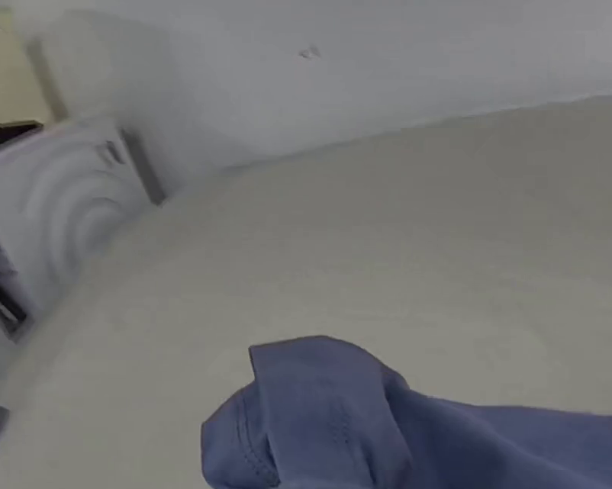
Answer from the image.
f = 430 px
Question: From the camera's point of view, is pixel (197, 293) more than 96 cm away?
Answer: nope

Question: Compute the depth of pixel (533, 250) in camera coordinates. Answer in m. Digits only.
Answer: 0.396

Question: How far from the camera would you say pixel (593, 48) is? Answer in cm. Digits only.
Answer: 90.7

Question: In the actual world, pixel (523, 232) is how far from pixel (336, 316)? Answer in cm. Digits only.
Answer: 22.6

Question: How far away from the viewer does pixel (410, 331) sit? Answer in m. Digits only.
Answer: 0.354

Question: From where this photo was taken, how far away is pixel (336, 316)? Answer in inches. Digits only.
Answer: 16.5

